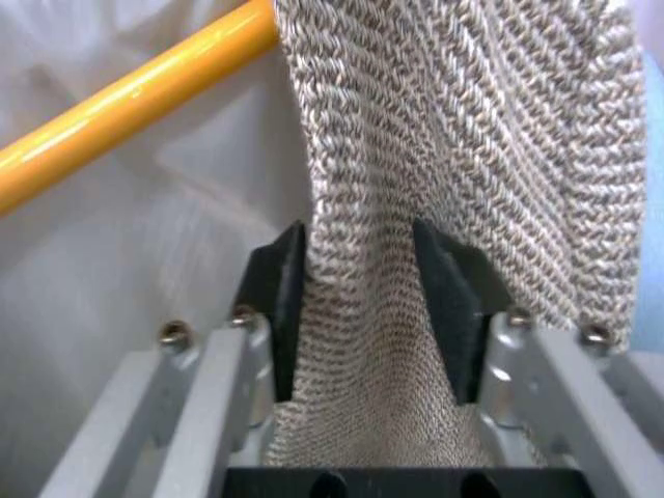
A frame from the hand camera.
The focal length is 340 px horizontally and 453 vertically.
depth from camera for the spot at pixel (x=328, y=277)
(in centimetres) A rough figure will do.
About 13 cm.

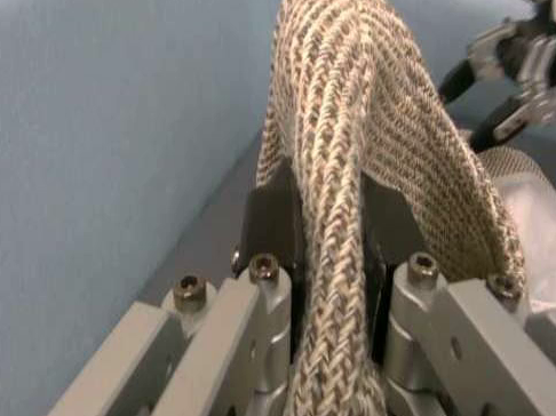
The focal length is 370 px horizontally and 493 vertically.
depth from camera for the spot at pixel (x=431, y=31)
(in centimetres) A rough figure will do.
About 60 cm.

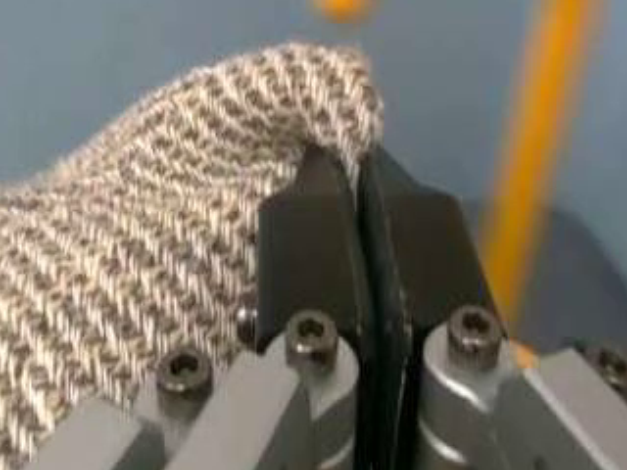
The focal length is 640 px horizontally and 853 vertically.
depth from camera for the spot at pixel (x=471, y=30)
(in centimetres) A rough figure will do.
About 58 cm.

